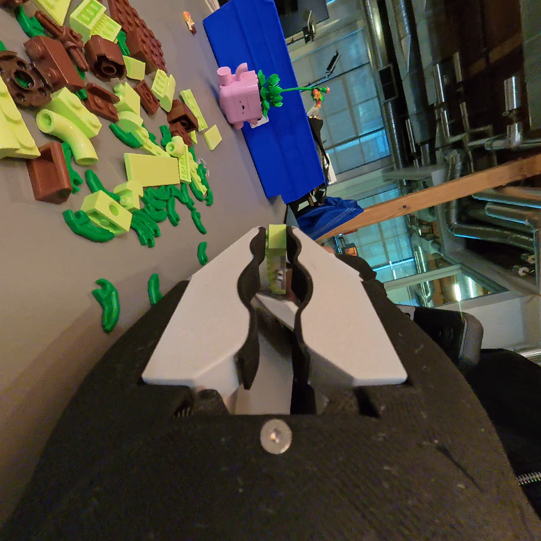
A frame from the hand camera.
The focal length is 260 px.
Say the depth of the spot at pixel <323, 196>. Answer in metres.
1.66
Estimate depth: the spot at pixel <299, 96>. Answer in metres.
0.37
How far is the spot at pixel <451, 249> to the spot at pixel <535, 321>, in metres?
1.81
